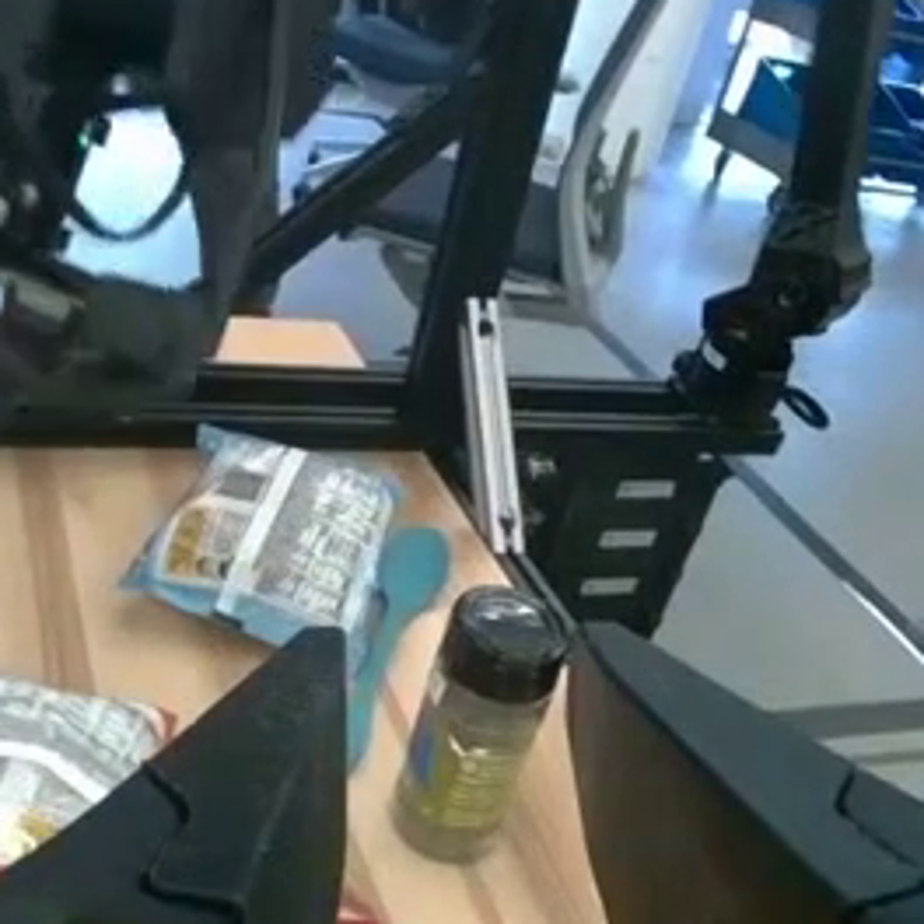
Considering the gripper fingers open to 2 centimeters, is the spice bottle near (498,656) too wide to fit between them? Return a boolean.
true

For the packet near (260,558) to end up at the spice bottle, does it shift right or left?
right

